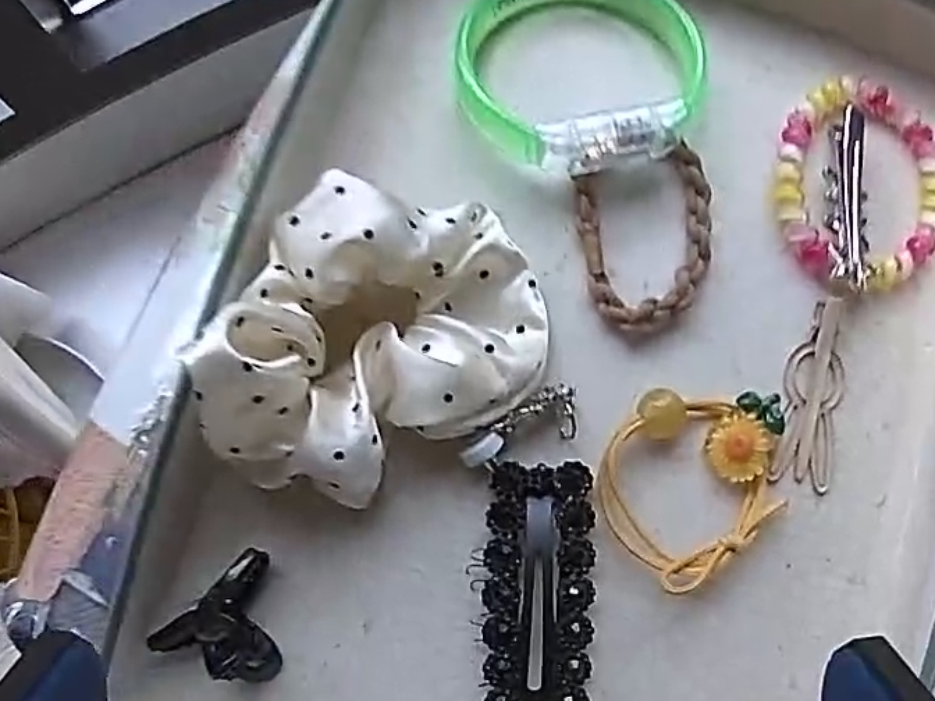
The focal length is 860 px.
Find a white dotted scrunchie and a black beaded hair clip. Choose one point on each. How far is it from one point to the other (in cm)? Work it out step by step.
White dotted scrunchie: at (283, 417), depth ≈ 20.6 cm
Black beaded hair clip: at (537, 557), depth ≈ 22.6 cm
Difference across the image ≈ 7.4 cm
Depth difference = 22.6 - 20.6 = 2.0 cm
Total distance = √(difference across the image² + depth difference²) = √(7.4² + 2.0²) = 7.7 cm
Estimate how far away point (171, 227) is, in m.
0.868
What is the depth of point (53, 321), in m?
0.838
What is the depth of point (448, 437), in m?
0.240
